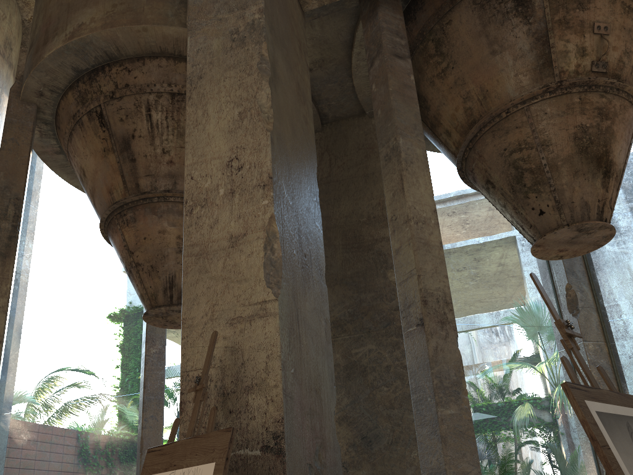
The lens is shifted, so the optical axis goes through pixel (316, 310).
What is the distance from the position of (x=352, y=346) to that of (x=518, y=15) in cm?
388

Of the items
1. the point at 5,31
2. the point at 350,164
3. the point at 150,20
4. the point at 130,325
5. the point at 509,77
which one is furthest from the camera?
the point at 130,325

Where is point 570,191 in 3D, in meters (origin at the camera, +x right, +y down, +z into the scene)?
(2.52, -1.18, 5.37)

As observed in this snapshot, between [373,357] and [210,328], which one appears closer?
[210,328]

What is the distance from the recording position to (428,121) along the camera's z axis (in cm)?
653

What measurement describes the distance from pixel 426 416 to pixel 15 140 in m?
5.95

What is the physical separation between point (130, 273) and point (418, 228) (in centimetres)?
394

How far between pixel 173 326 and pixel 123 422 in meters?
35.5

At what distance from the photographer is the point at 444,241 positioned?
46.8 m

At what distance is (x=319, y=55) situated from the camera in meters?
6.67

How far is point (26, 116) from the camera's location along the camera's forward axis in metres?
6.83

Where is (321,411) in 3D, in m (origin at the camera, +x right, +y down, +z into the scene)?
(0.03, 0.65, 3.52)

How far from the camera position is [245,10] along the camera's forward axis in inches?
155

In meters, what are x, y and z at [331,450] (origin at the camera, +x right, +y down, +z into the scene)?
(0.10, 0.92, 3.58)

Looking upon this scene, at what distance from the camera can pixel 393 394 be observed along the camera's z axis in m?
6.41

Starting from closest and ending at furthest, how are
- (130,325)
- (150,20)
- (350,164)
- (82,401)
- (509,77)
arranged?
1. (509,77)
2. (150,20)
3. (350,164)
4. (82,401)
5. (130,325)

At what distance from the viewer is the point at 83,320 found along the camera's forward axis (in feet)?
71.9

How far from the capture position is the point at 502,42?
213 inches

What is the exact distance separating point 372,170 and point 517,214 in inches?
88.1

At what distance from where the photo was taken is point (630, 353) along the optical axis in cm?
4223

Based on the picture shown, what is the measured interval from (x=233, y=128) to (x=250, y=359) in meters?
1.61

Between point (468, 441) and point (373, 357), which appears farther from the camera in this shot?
point (373, 357)

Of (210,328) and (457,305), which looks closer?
(210,328)
